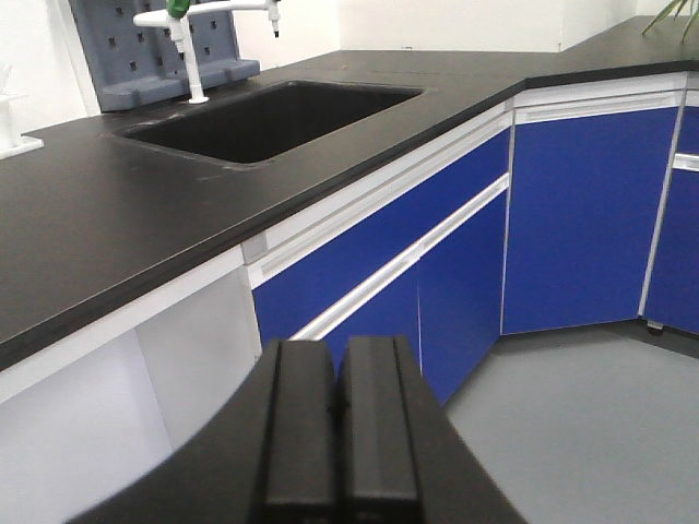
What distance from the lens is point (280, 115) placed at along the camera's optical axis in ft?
4.350

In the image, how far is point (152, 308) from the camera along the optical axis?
541 mm

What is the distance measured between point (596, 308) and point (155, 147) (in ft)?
3.908

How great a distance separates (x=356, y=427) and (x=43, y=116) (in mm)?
1223

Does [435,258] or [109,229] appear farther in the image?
[435,258]

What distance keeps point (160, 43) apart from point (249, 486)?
1.324 meters

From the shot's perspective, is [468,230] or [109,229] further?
[468,230]

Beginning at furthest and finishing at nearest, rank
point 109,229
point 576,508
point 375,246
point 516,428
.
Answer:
point 516,428
point 576,508
point 375,246
point 109,229

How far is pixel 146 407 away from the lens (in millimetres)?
909

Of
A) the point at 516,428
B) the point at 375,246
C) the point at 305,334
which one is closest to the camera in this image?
the point at 305,334

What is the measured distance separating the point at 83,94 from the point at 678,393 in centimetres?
152.1

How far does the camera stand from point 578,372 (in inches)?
54.00

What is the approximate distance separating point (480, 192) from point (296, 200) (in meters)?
0.601

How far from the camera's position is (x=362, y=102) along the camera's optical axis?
48.28 inches

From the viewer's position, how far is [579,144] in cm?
121.2

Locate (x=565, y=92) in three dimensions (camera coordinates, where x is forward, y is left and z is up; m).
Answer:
(1.156, -0.490, 0.313)

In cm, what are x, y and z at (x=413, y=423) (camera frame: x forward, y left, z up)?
(8.7, -1.3, -3.0)

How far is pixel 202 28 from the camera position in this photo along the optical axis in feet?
4.318

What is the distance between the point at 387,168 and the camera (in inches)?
32.35

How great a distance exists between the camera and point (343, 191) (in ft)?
2.455

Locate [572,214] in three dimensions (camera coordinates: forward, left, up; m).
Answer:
(1.300, -0.570, 0.058)

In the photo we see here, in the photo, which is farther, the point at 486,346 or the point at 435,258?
the point at 486,346
